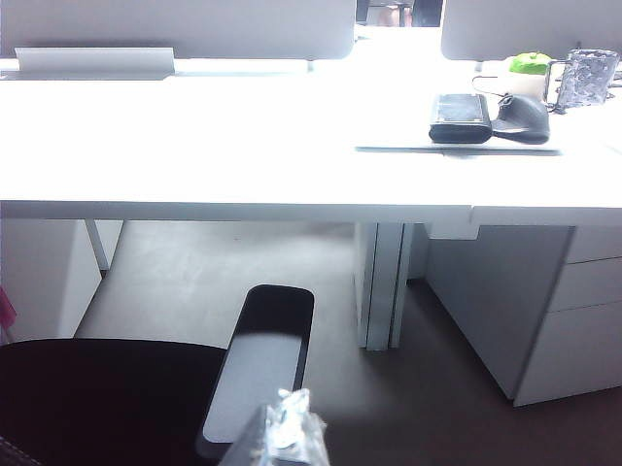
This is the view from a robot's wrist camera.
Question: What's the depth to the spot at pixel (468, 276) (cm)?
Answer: 129 cm

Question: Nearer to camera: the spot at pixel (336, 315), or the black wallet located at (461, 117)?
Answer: The black wallet located at (461, 117)

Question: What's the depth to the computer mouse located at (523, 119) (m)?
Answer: 0.63 m

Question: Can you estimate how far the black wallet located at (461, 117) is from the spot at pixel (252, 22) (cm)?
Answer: 63 cm

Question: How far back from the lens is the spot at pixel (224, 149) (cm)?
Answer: 63 cm

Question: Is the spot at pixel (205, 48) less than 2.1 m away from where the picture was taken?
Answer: Yes

